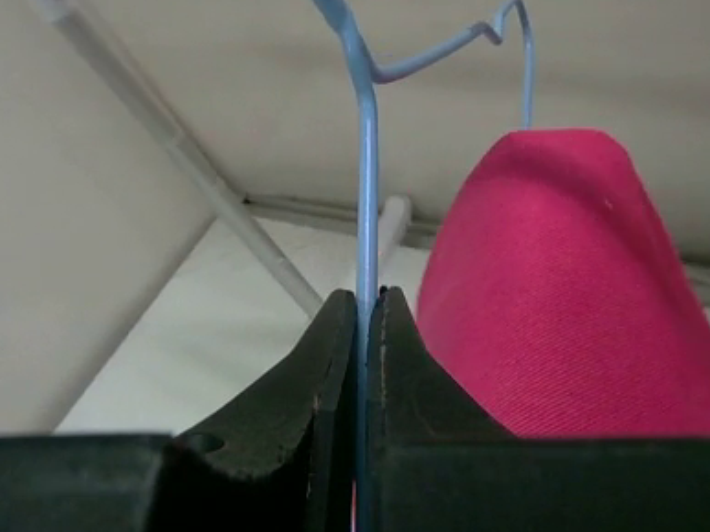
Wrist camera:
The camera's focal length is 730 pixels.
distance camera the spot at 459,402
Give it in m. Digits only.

0.088

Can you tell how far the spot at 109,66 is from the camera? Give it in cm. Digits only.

56.3

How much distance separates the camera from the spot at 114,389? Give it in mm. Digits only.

970

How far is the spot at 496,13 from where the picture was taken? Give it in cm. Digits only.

57.5

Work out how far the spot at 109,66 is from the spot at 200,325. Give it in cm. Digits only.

46.7

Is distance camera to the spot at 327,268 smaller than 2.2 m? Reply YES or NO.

YES.

